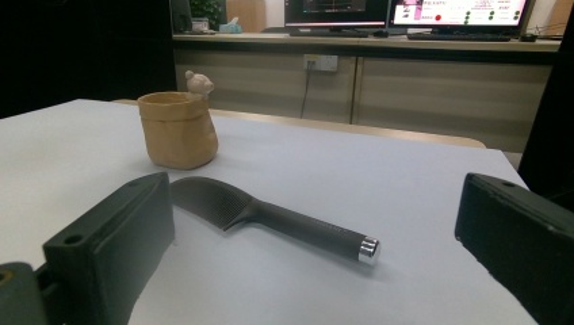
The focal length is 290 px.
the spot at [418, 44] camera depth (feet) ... 4.1
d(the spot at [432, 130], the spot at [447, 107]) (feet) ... 0.4
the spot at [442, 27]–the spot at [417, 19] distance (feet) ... 0.4
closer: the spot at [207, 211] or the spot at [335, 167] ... spot at [207, 211]
